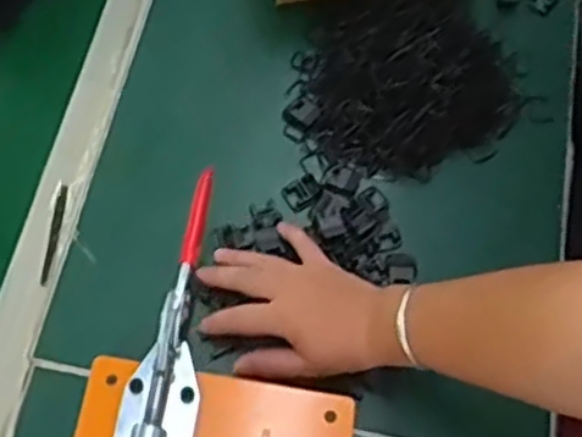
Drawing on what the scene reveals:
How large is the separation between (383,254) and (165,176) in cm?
19.2

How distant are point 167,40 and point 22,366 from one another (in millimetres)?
307

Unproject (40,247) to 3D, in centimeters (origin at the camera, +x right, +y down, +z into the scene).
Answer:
(-20.6, 2.4, 68.6)

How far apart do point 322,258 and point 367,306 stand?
2.58 inches

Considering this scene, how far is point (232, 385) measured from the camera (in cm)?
56.7

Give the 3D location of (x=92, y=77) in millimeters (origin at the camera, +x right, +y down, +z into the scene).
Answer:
(-180, -127, 749)

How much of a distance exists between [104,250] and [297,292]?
0.17 m

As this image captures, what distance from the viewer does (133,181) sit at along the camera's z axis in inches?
27.72

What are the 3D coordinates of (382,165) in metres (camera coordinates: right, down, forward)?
(0.078, -0.046, 0.726)

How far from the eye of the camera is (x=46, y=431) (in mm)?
640

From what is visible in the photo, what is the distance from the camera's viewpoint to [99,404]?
0.56m

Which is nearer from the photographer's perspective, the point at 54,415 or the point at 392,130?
the point at 54,415

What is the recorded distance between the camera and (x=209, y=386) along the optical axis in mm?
566

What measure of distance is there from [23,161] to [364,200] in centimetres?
30.3

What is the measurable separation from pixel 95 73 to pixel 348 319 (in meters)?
0.33

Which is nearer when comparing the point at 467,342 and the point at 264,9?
the point at 467,342

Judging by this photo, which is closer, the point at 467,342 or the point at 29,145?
the point at 467,342

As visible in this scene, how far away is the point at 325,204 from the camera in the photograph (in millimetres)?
703

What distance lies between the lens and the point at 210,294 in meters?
0.68

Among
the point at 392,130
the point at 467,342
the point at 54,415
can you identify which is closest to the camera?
the point at 467,342

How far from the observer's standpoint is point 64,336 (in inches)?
25.90

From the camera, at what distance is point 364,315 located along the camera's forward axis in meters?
0.61

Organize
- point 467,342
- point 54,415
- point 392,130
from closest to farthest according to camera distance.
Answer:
point 467,342
point 54,415
point 392,130
